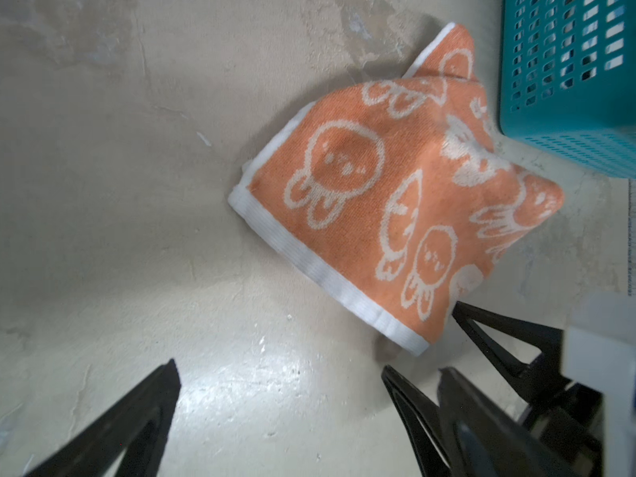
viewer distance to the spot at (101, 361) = 12.8 cm
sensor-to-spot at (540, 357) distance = 19.1 cm
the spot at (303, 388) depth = 18.2 cm
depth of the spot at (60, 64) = 11.6 cm
